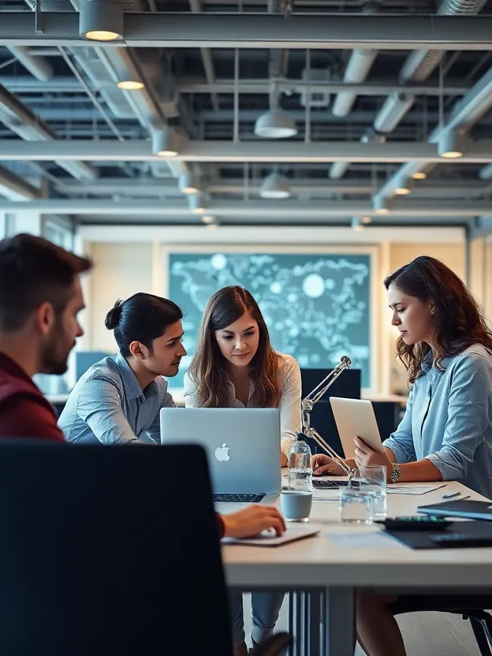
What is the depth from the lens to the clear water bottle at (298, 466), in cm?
275.0
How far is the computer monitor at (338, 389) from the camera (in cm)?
552.7
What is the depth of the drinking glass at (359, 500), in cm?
224.0
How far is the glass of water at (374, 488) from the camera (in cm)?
235.0
